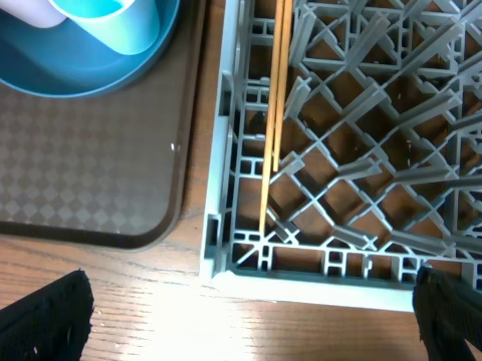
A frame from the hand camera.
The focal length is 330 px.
Input: Alignment check: must the cup seen at <121, 21> move left or right in the picture to be in line with the fixed gripper?
Output: right
Input: From the camera's perspective, does the hand sit right or left of the brown tray seen at <58, 169>?
Output: right
Input: The blue plate seen at <53, 61> left of the jaws?
Output: yes
